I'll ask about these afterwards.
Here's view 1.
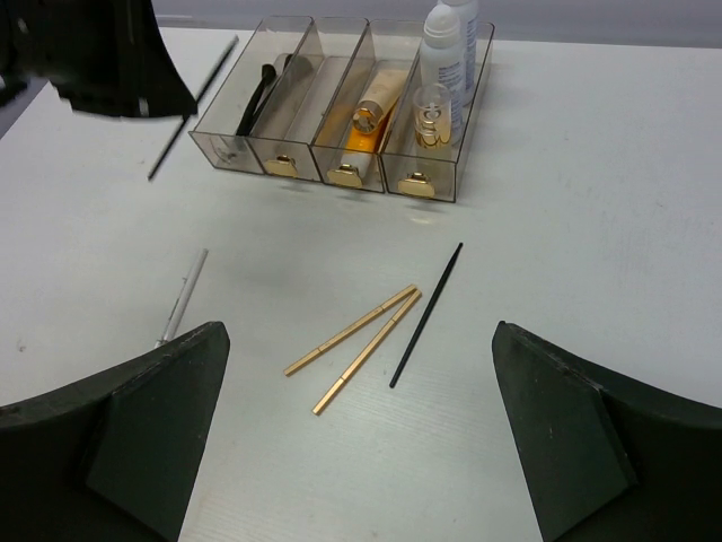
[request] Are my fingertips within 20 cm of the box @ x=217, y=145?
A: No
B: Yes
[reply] A
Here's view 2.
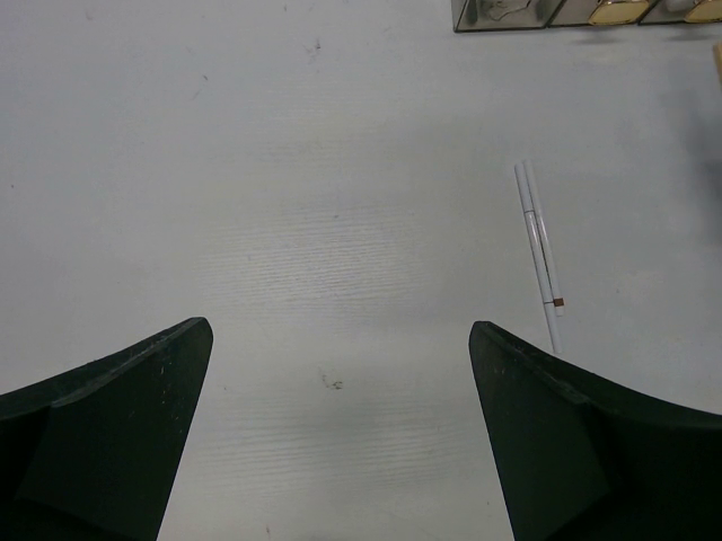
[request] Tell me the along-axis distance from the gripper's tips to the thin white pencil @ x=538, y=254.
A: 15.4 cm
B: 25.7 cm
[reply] A
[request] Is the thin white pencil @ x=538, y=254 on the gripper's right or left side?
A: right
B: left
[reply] A
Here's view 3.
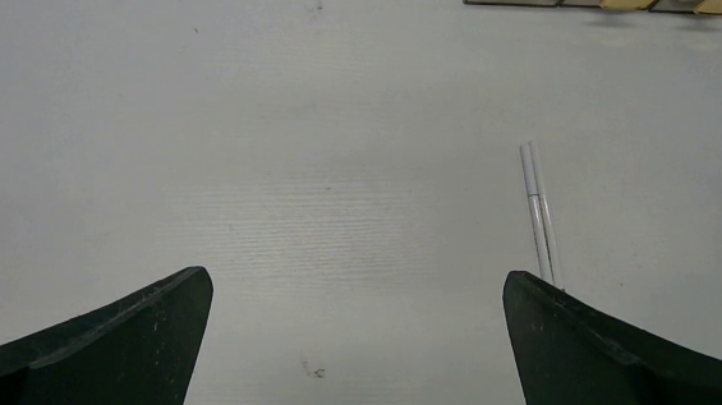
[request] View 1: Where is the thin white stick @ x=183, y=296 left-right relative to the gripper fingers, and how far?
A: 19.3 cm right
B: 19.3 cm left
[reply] B
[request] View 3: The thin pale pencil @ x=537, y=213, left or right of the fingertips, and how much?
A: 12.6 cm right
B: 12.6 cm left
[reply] A
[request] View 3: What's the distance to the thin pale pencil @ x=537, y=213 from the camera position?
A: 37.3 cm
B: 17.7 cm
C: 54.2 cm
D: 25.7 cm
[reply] A
